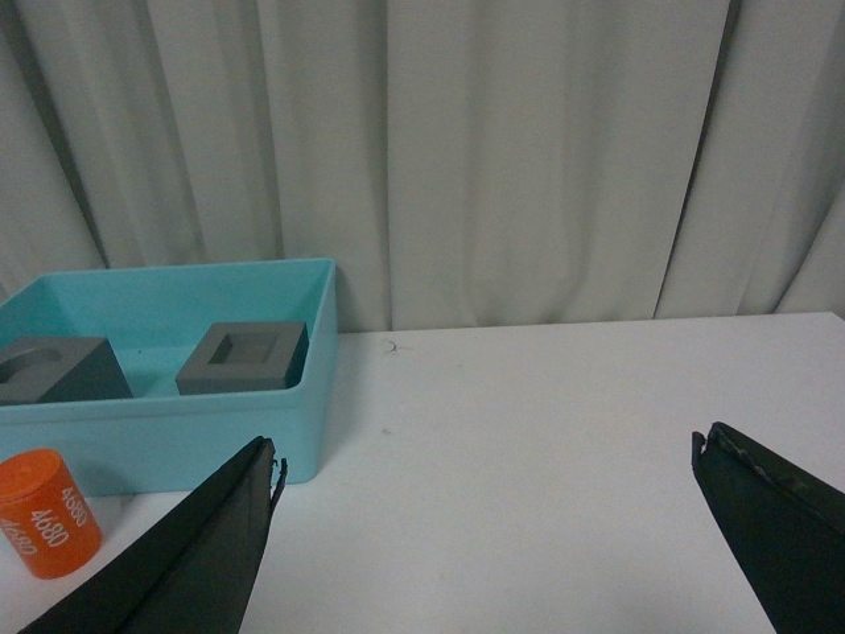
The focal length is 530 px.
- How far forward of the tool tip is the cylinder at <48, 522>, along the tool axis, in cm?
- 15.4 centimeters forward.
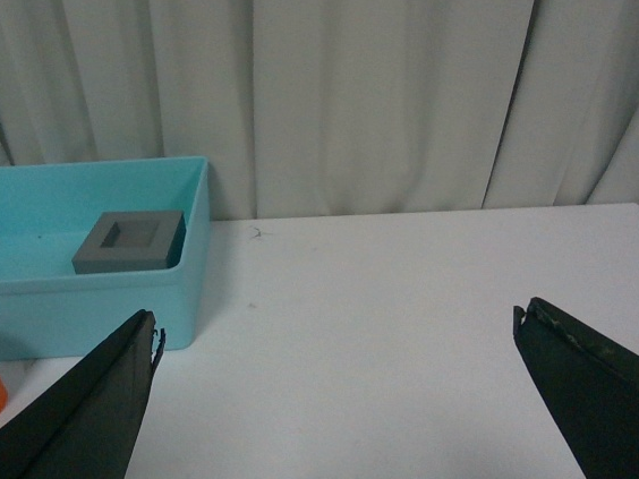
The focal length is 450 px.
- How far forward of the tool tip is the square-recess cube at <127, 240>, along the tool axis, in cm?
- 31.0 centimeters forward.
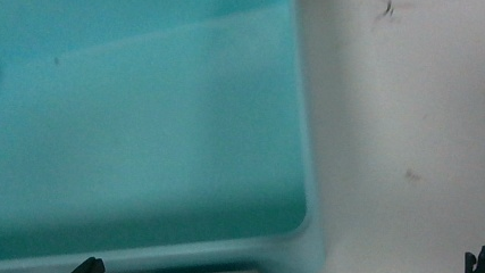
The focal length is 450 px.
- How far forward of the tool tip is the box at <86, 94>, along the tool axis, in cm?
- 28.7 centimeters forward.
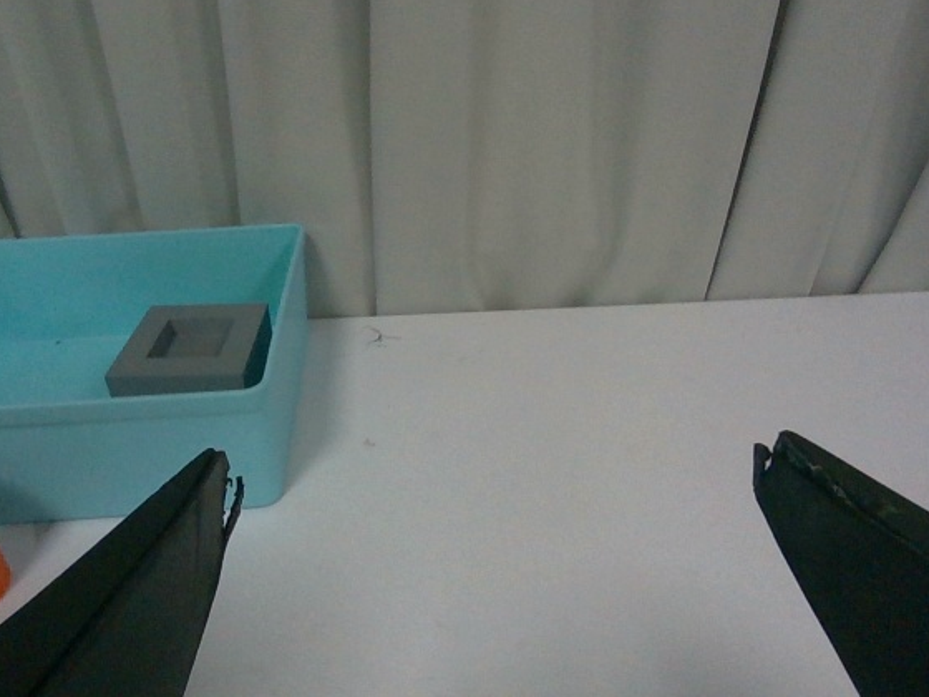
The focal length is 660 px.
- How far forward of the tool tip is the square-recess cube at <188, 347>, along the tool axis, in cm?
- 31.1 centimeters forward.
